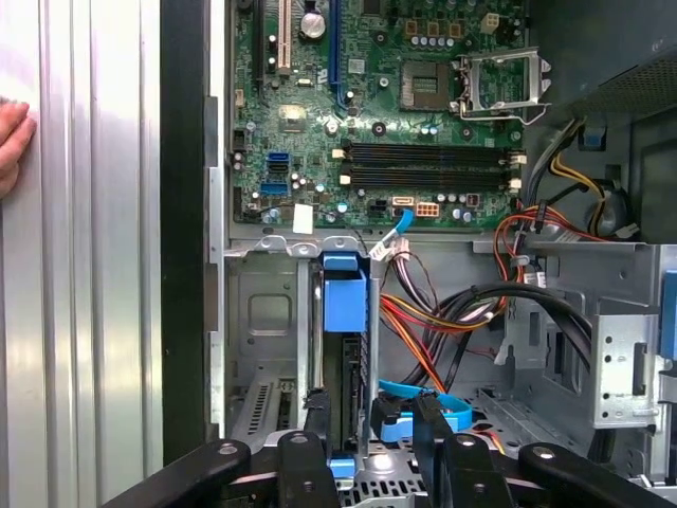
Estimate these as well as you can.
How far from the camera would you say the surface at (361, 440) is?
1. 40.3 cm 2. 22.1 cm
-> 2.
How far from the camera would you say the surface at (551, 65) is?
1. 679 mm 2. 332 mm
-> 2.
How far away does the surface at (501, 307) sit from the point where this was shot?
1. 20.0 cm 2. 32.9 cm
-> 2.
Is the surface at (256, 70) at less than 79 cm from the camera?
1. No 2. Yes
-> 2.
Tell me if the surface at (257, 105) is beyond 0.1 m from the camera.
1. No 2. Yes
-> 2.
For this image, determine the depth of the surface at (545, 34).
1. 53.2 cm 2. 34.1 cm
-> 2.
